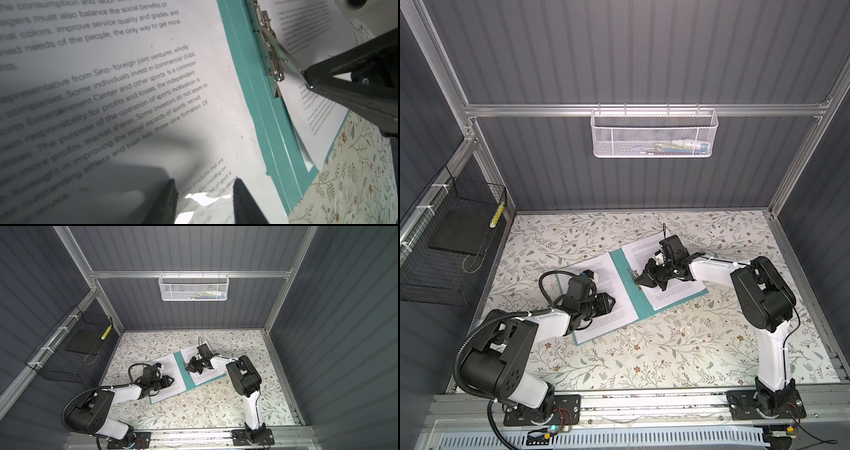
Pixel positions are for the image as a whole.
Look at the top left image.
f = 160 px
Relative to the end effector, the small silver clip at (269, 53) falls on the right.
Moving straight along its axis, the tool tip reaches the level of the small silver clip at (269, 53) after 93 mm.
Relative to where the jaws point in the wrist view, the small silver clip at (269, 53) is 54 mm up.
